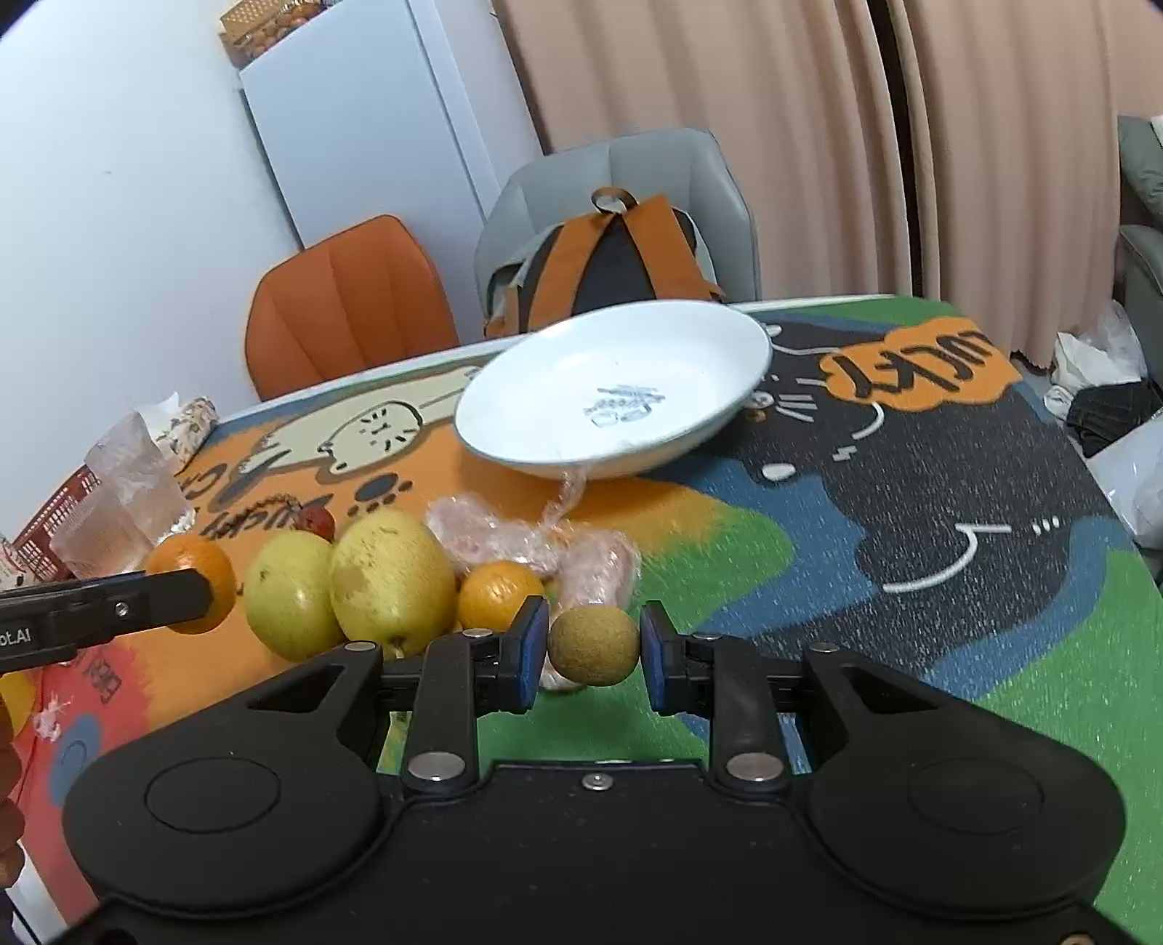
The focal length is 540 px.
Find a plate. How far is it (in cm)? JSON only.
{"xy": [611, 392], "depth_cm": 37.9}
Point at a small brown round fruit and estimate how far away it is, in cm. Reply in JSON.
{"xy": [595, 637], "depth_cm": 12.7}
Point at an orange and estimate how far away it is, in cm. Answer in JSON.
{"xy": [187, 549], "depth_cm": 16.5}
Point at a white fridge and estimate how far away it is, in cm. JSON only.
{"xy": [389, 106], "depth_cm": 88.4}
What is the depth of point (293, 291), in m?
1.020
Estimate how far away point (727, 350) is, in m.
0.352
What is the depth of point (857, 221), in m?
1.261
